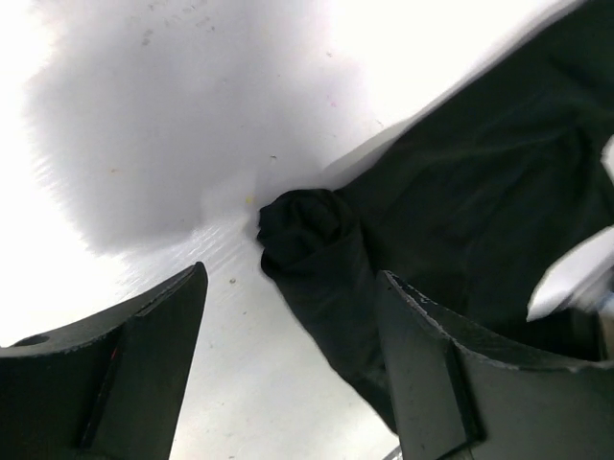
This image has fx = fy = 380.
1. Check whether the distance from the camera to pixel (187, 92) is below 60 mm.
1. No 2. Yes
1
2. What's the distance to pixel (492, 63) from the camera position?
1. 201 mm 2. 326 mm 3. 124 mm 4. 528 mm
1
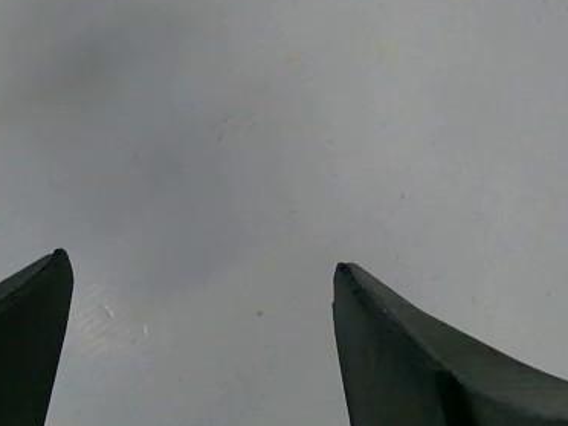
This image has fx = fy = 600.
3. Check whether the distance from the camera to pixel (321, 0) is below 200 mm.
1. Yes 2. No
2
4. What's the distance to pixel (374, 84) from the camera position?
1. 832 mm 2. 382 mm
2
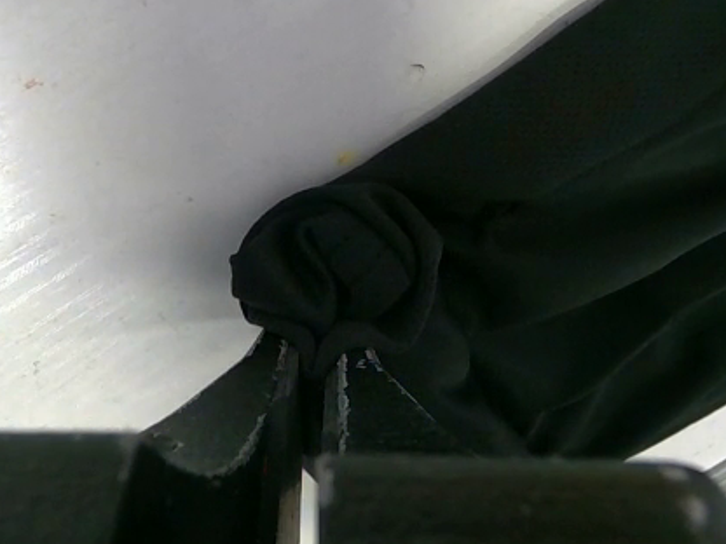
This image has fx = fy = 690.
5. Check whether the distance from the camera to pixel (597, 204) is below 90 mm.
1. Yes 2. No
2
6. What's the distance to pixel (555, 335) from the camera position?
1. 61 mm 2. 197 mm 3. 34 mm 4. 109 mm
2
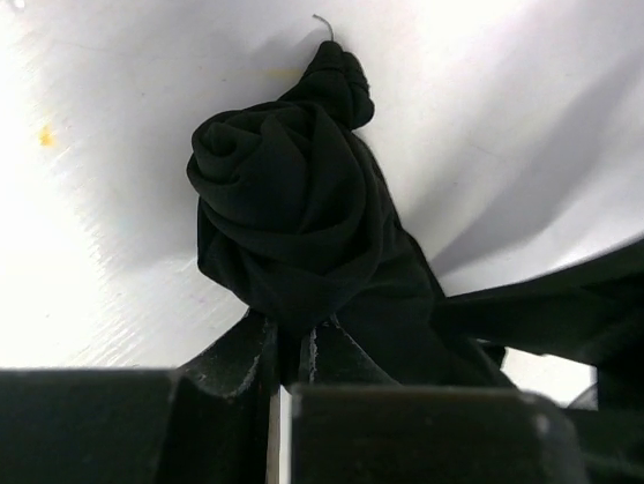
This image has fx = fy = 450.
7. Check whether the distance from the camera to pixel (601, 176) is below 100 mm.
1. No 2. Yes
1
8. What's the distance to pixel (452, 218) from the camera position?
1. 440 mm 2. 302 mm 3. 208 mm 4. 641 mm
3
